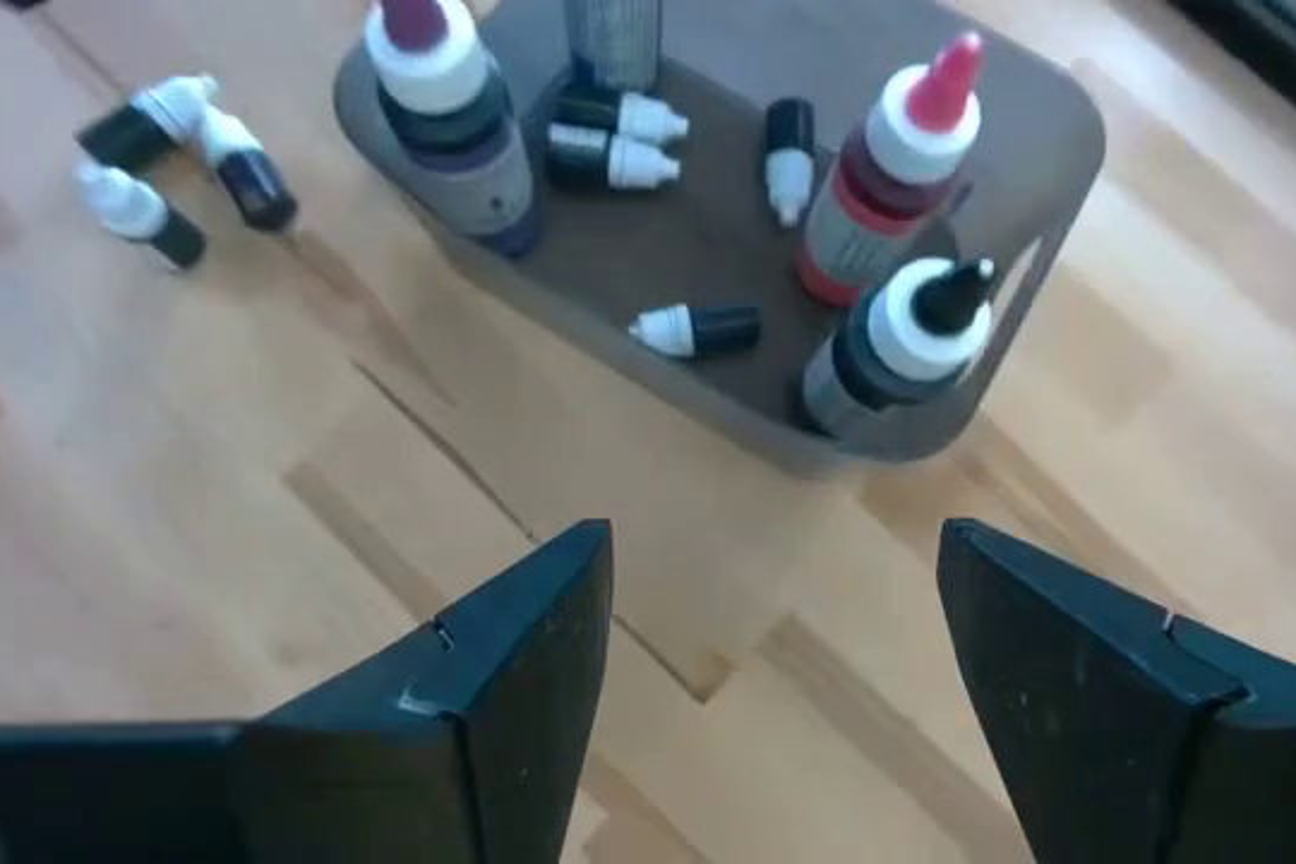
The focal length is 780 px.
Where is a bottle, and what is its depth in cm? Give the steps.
Location: (886, 183)
Opposite edges: (850, 134), (943, 196)
Size in the image = √((943 - 850)² + (196 - 134)²) = 112 px
True size ≈ 3.2 cm
Depth = focal length × true size / size in the image = 780 × 3.2 / 112 = 22.3 cm
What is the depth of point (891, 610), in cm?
27.4
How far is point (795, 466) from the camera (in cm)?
26.5
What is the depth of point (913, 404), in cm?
21.3
